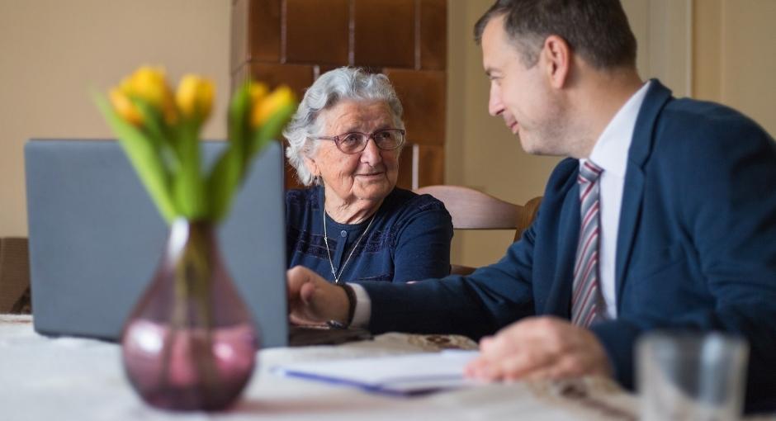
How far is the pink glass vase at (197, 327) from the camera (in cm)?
79.1
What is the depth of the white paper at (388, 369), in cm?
96.0
